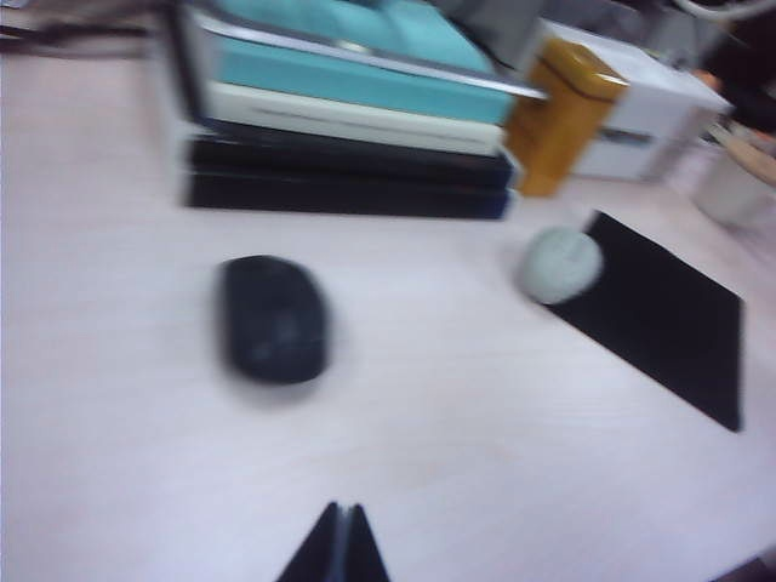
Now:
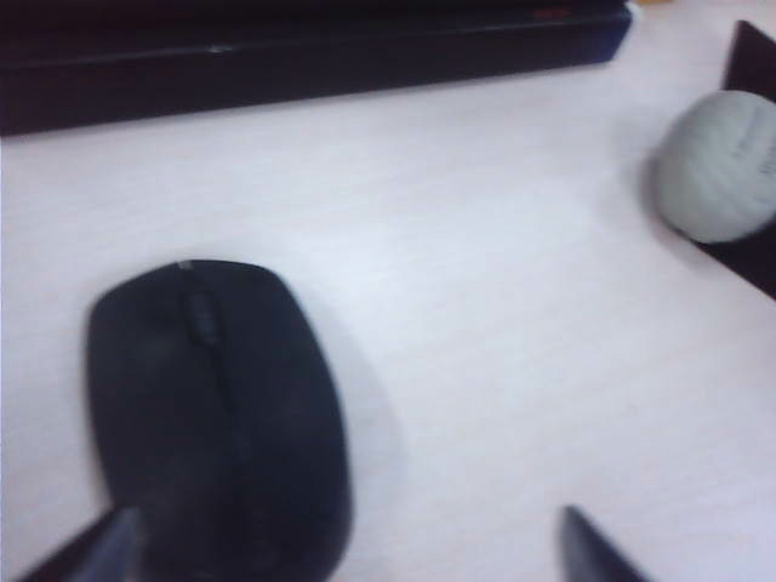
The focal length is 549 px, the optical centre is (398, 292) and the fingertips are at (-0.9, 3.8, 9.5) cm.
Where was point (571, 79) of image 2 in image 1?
[476, 225]
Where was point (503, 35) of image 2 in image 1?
[434, 195]
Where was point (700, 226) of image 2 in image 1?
[541, 291]
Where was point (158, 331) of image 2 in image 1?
[254, 270]
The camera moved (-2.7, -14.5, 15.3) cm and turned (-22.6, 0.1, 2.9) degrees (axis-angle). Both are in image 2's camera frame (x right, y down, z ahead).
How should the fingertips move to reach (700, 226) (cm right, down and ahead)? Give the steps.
Match in image 1: (541, 291)
Lens distortion: small
Corrected for the turn = (541, 291) rotated by (22.6, -0.1, -2.9) degrees = (546, 54)
Parallax in y = 54 − 226 = -172 px
Pixels from centre = 54 − 292 = -238 px
Depth = (focal length × move down − pixels from centre × move ahead) ÷ parallax = (549 × (-14.5) − (-238) × 15.3) ÷ (-172) = (-7960.5 − (-3641.4)) ÷ (-172) = -4319.1 ÷ (-172) = 25.1 cm
Right of the camera = (x − centre x) × depth ÷ focal length = (700 − 398) × 25.1 ÷ 549 = 13.8 cm
Down from the camera = (y − centre y) × depth ÷ focal length = (226 − 292) × 25.1 ÷ 549 = -3.0 cm
Offset = (right, down, depth) − fingertips = (13.8, -3.0, 25.1) − (-0.9, 3.8, 9.5) = (14.7, -6.8, 15.6) cm
Would closing now pinch that exact spot? no
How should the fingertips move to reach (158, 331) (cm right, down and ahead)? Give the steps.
Match in image 1: (254, 270)
Lens distortion: small
Corrected for the turn = (254, 270) rotated by (22.6, -0.1, -2.9) degrees = (232, 46)
Parallax in y = 46 − 331 = -285 px
Pixels from centre = 46 − 292 = -246 px
Depth = (focal length × move down − pixels from centre × move ahead) ÷ parallax = (549 × (-14.5) − (-246) × 15.3) ÷ (-285) = (-7960.5 − (-3763.8)) ÷ (-285) = -4196.7 ÷ (-285) = 14.7 cm
Right of the camera = (x − centre x) × depth ÷ focal length = (158 − 398) × 14.7 ÷ 549 = -6.4 cm
Down from the camera = (y − centre y) × depth ÷ focal length = (331 − 292) × 14.7 ÷ 549 = 1.0 cm
Offset = (right, down, depth) − fingertips = (-6.4, 1.0, 14.7) − (-0.9, 3.8, 9.5) = (-5.5, -2.8, 5.2) cm
Would closing now pinch that exact spot? no
